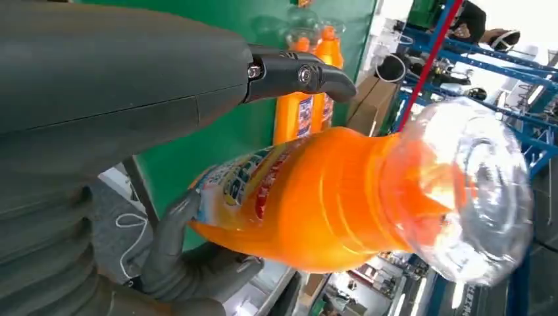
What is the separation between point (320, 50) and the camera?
21.77 inches

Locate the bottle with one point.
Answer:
[316, 197]
